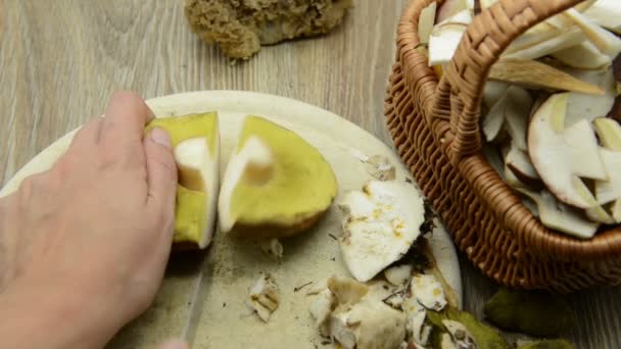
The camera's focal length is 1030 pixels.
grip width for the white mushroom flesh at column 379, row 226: 6 cm
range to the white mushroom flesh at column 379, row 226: 72 cm
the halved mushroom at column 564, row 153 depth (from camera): 65 cm
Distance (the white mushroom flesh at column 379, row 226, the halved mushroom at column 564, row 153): 14 cm
